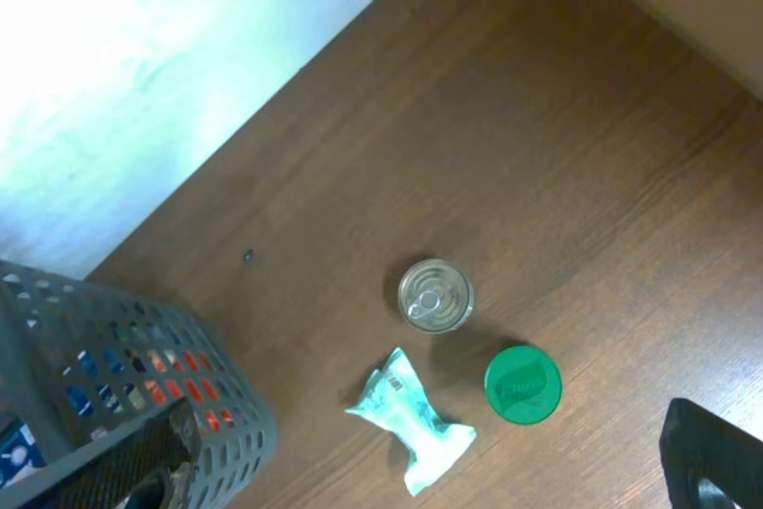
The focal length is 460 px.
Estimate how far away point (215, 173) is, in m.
0.59
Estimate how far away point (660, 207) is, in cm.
46.8
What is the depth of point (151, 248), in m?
0.59
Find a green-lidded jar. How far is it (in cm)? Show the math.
Position in the image: (523, 381)
Endpoints: (495, 357), (551, 413)
Apparent size = sqrt((551 - 495)**2 + (413 - 357)**2) = 79 px
Physical size ~ 6.4 cm
Distance from the camera = focal length * physical size / apparent size = 460 * 6.4 / 79 = 37.3 cm
